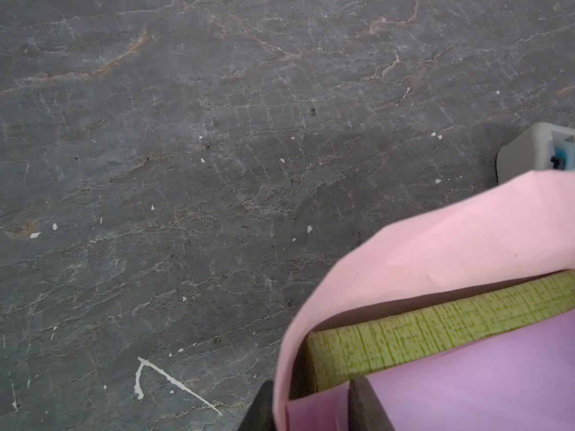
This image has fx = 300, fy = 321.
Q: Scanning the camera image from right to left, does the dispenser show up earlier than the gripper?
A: Yes
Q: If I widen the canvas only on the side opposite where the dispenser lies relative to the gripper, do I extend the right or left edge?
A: Left
